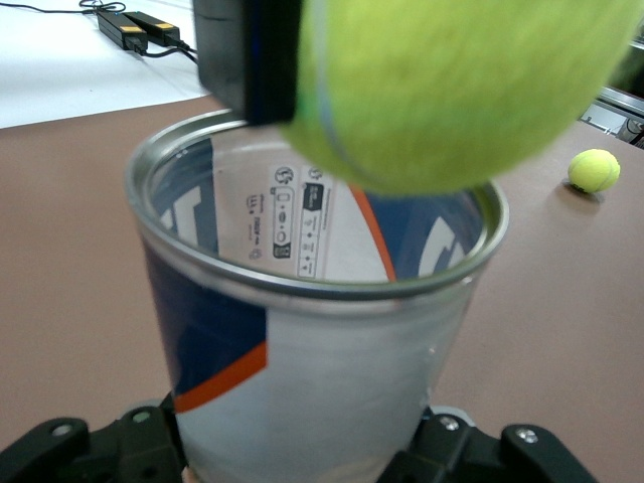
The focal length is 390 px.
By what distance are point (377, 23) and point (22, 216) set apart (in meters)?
0.38

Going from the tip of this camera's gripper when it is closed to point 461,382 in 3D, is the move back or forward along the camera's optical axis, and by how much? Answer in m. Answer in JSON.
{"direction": "forward", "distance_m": 0.133}

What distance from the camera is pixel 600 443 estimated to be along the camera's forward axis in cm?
28.2

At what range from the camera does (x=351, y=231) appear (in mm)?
153

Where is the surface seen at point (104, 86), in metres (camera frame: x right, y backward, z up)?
(-0.315, -0.551, 0.228)

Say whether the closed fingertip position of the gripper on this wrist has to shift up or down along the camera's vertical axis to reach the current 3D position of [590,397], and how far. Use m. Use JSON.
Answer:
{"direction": "down", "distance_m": 0.060}

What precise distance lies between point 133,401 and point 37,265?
14.3 centimetres

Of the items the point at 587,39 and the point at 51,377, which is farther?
the point at 51,377

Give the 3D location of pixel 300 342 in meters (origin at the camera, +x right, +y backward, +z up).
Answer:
(-0.004, -0.071, -0.018)

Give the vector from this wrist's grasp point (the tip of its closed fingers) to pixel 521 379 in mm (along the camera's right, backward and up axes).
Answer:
(168, -147, -45)

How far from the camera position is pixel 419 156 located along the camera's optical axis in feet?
0.23

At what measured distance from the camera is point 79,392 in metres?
0.23

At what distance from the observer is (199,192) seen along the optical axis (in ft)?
0.40

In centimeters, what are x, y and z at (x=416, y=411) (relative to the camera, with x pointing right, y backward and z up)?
(2.4, -10.0, -4.3)

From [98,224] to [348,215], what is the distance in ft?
0.92

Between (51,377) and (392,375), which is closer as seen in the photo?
(392,375)

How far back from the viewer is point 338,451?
0.09 m

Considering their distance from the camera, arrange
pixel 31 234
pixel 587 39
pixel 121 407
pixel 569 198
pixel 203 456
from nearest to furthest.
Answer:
pixel 587 39 < pixel 203 456 < pixel 121 407 < pixel 31 234 < pixel 569 198

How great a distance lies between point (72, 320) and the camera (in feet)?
0.88

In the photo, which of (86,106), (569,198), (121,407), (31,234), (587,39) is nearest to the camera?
(587,39)

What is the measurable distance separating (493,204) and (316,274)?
0.261 feet

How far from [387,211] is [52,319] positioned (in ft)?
0.82

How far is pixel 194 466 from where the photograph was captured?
0.370 ft

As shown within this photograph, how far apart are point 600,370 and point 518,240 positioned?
0.17 metres

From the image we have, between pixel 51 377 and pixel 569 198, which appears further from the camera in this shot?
pixel 569 198

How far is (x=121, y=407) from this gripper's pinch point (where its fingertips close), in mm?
135

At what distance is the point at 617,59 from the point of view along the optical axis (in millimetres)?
69
